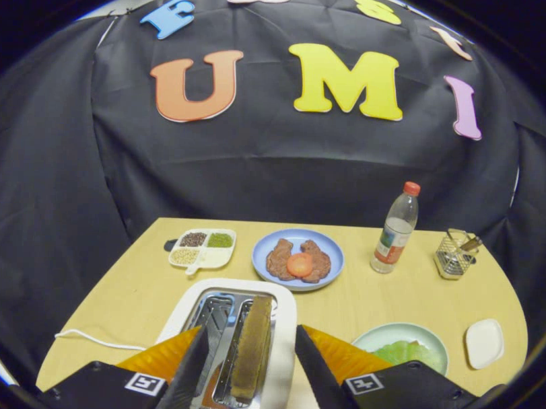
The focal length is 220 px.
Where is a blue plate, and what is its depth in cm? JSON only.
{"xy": [295, 235], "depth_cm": 56.6}
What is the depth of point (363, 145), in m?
0.587
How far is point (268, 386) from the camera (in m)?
0.122
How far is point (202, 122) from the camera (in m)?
0.606
